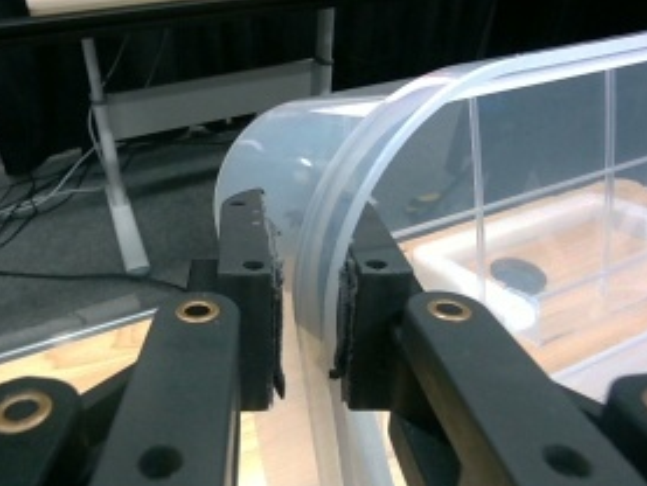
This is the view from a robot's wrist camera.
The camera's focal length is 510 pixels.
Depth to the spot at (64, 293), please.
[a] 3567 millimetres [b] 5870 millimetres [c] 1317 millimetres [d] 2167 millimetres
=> c
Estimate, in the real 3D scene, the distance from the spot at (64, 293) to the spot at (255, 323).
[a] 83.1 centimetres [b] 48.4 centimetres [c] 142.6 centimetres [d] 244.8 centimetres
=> c
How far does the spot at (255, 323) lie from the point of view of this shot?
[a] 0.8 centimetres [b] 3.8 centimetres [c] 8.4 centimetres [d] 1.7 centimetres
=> c
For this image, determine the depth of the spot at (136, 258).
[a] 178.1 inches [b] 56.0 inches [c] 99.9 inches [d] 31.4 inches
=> b
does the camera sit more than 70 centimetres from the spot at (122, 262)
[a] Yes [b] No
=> a
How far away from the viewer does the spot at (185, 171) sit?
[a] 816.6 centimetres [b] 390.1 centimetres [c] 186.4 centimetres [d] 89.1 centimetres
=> c
